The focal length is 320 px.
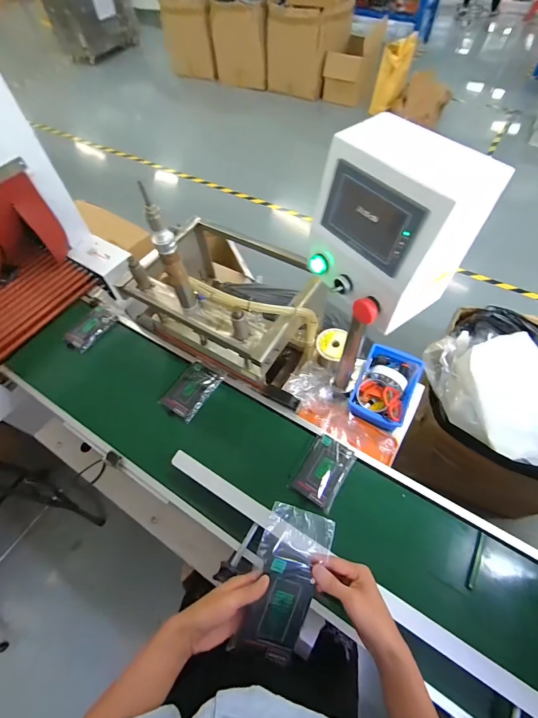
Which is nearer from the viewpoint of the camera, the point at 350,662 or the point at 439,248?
the point at 439,248

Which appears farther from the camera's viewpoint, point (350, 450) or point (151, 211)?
point (350, 450)

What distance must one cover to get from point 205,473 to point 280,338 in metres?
0.31

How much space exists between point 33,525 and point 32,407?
609mm

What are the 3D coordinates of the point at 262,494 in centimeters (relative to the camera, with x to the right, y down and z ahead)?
(-1.4, 27.1, 64.5)

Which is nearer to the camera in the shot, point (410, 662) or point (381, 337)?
point (410, 662)

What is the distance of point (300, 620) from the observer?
442 millimetres

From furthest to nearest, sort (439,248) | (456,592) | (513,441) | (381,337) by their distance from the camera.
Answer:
(381,337), (513,441), (456,592), (439,248)

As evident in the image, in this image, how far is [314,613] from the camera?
23.44 inches

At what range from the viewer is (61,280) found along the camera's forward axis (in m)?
0.99

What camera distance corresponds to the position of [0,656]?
3.578 ft

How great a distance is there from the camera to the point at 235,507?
0.61 metres

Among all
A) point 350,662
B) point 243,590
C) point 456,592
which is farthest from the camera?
point 350,662

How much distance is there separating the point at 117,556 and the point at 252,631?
1.11 metres

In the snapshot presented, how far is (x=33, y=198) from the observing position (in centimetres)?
90.3

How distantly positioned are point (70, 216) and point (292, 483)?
1022 mm

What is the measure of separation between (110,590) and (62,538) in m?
0.28

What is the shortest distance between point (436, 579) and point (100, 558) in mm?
1245

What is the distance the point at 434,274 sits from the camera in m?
0.43

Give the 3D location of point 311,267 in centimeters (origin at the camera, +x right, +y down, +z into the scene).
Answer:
(6.7, -14.5, 51.4)

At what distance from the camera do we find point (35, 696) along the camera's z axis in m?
1.06

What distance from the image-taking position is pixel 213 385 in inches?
30.54

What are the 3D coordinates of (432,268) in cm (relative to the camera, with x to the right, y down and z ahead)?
(20.5, -11.3, 40.5)
